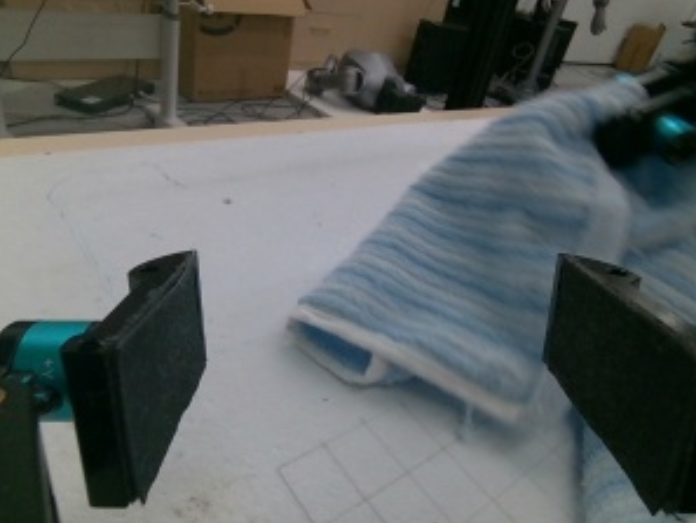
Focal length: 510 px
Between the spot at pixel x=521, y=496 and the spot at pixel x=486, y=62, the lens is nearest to the spot at pixel x=521, y=496.
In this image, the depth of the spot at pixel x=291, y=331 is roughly 9 inches.
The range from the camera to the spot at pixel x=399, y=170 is 16 inches.
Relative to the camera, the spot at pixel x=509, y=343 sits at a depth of 8 inches.
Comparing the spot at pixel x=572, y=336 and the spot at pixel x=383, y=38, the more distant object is the spot at pixel x=383, y=38.
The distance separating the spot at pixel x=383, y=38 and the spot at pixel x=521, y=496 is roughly 125 inches.
